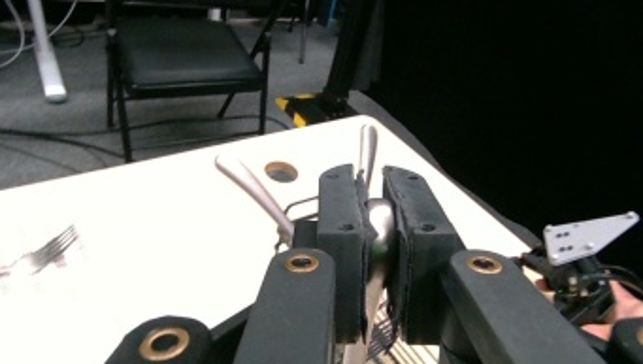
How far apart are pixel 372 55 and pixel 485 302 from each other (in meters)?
1.794

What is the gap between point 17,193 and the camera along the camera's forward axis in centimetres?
46.3

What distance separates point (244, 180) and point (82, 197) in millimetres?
279

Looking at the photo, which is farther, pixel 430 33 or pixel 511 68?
pixel 430 33

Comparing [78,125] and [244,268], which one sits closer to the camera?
[244,268]

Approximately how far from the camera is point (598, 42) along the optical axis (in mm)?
1012

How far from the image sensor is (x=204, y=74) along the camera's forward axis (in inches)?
45.69

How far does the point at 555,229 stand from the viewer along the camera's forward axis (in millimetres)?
411

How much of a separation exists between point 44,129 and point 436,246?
1751 millimetres

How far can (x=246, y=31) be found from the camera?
2.485 meters

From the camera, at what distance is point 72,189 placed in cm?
48.4

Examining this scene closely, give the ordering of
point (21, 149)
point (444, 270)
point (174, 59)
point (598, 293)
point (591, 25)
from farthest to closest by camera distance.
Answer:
point (21, 149), point (174, 59), point (591, 25), point (598, 293), point (444, 270)

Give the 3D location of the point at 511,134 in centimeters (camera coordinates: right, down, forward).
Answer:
(61.9, -15.3, 130.4)

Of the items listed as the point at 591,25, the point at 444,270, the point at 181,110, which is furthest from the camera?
the point at 181,110

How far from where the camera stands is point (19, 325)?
356mm

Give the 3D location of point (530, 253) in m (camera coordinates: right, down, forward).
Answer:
(0.253, 0.086, 0.483)

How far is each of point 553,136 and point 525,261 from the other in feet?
2.795

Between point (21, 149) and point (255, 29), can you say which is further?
point (255, 29)

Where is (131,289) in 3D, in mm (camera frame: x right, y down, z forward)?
(-184, 104, 402)

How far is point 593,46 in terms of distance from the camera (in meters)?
1.025

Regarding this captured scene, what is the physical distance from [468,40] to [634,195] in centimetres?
68.8

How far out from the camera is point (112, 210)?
1.545ft

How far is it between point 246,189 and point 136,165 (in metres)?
0.297
